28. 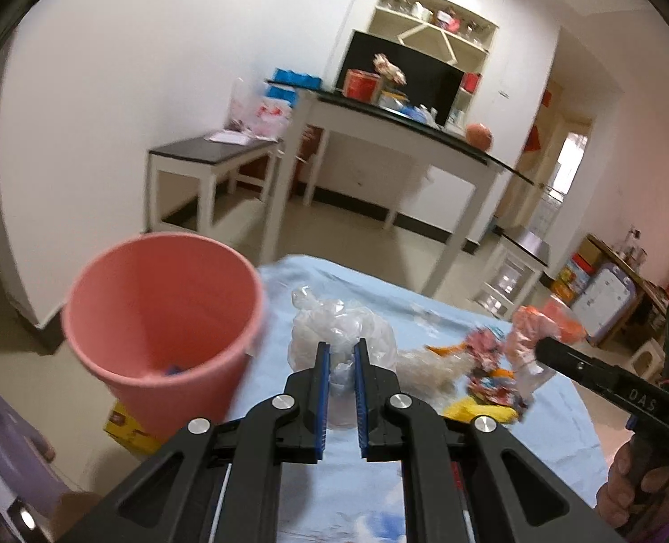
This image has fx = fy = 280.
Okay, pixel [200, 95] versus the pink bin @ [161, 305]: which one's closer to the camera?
The pink bin @ [161, 305]

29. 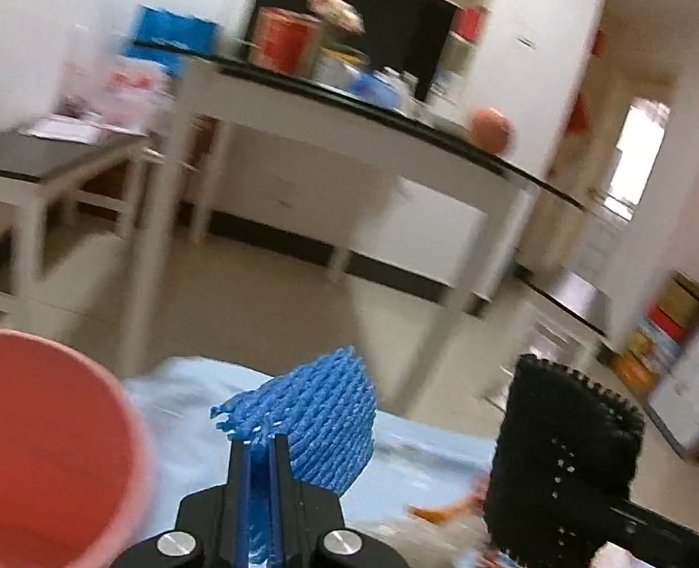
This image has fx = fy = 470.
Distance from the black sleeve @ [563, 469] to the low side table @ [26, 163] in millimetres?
1032 millimeters

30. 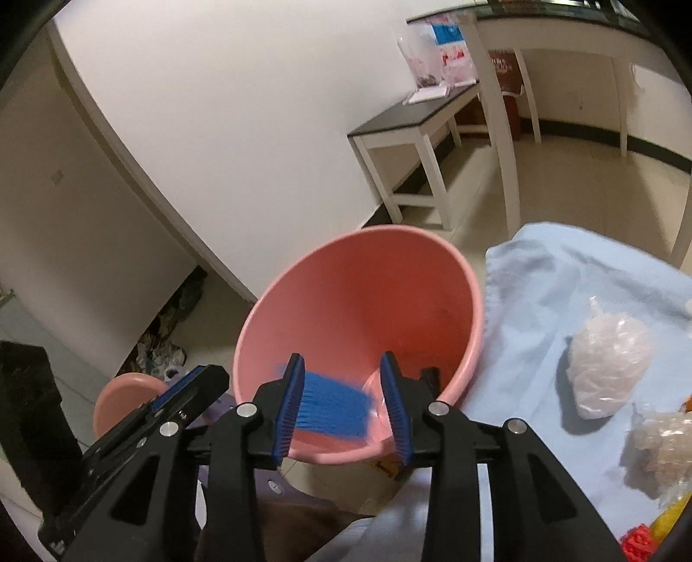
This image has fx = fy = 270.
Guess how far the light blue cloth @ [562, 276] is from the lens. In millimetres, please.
153 millimeters

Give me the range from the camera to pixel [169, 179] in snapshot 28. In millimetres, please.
1004 millimeters

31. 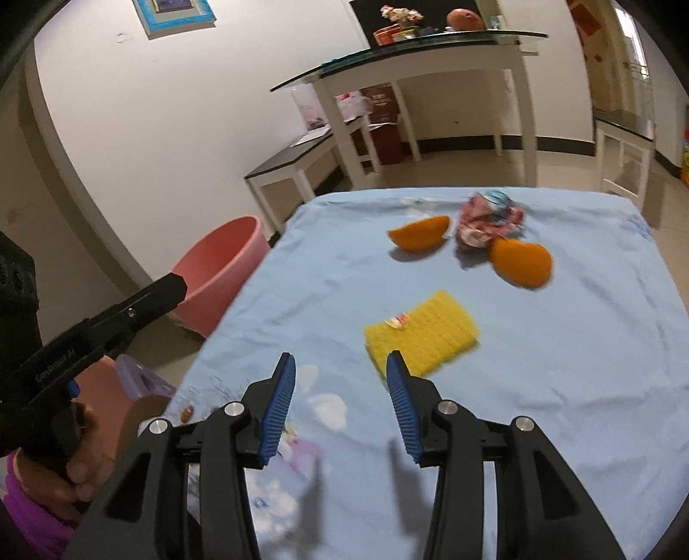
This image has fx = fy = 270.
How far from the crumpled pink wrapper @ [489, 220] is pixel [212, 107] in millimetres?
1237 millimeters

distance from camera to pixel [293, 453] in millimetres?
167 millimeters

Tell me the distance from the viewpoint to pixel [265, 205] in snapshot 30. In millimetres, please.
748 millimeters

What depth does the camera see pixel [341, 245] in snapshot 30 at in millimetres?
288 millimeters

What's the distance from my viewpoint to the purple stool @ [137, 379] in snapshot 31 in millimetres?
452 millimeters

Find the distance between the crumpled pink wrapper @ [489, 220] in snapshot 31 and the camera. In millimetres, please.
228 millimeters

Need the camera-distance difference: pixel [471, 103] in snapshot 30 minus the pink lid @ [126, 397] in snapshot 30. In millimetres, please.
765 millimeters

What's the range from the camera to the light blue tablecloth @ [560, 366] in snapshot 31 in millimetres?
134 millimeters

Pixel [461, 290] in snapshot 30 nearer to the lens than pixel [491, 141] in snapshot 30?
Yep

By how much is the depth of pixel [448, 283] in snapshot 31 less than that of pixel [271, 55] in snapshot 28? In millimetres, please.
1165 millimeters

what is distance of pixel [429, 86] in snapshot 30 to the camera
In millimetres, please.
1056 millimeters

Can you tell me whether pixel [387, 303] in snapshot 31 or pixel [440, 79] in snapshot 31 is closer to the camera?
Pixel [387, 303] in snapshot 31

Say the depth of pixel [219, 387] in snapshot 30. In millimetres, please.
135 millimeters

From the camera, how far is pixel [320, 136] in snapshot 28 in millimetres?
1646 millimeters

